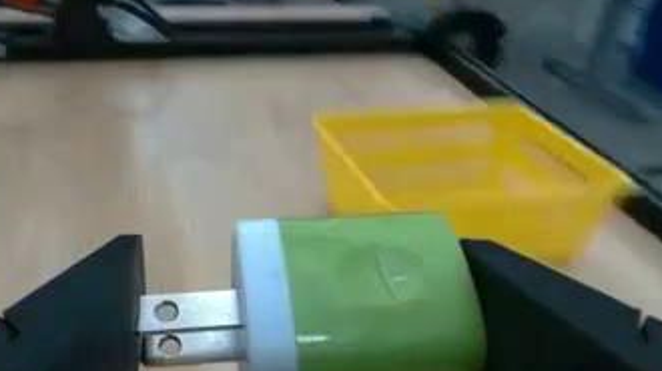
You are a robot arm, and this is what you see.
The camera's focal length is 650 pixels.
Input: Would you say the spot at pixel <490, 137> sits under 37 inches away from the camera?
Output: yes
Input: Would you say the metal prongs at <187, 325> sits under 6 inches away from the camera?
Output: yes
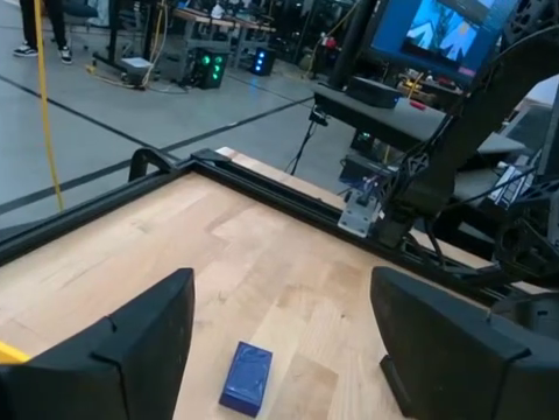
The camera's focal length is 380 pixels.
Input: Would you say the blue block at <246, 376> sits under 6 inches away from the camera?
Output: no
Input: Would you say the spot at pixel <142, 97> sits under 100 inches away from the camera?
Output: no
